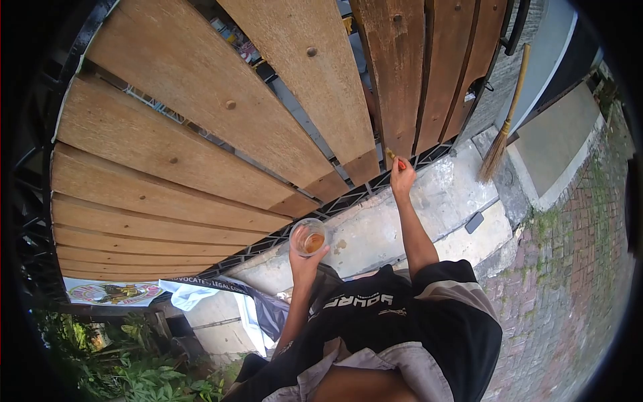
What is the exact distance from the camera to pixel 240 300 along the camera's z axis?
1.488 metres

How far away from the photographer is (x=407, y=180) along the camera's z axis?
559 mm

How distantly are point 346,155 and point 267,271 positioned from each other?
3.851 feet

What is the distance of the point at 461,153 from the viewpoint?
1.203 metres

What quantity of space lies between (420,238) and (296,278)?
307 millimetres

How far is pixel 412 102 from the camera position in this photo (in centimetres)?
49.9

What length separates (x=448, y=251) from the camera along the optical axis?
1202mm

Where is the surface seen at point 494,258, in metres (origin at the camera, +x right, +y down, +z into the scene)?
(1.259, 0.397, 1.120)

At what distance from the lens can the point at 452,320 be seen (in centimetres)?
17.4

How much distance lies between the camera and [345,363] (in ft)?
0.561

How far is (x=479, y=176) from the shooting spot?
116.1 centimetres

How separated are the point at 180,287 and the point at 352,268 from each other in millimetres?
1276

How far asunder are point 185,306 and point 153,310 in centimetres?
159.6

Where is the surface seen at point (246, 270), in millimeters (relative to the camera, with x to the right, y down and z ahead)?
(-660, 533, 1551)

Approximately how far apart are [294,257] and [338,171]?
0.410 meters

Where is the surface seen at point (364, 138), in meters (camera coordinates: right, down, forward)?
(0.116, -0.205, 0.595)

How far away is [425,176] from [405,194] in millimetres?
866

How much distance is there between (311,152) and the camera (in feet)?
1.809
